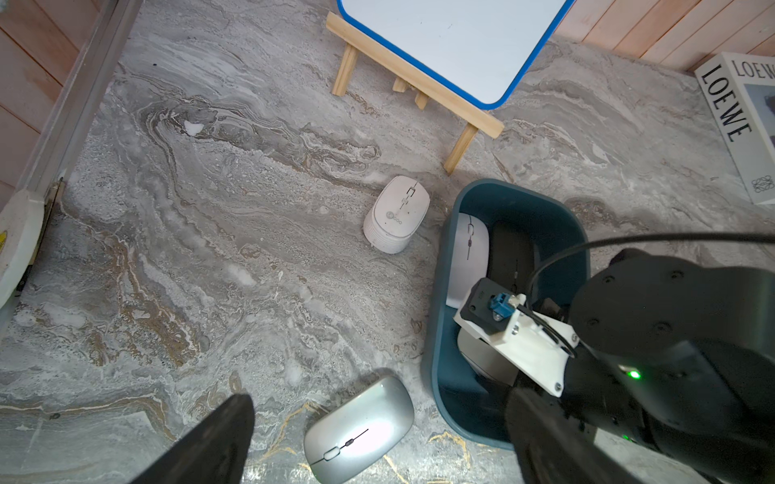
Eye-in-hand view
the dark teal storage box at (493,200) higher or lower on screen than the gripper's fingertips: higher
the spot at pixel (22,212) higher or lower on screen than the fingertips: higher
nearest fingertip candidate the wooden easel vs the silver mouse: the silver mouse
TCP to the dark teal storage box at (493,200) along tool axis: 246 millimeters
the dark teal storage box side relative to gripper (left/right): right
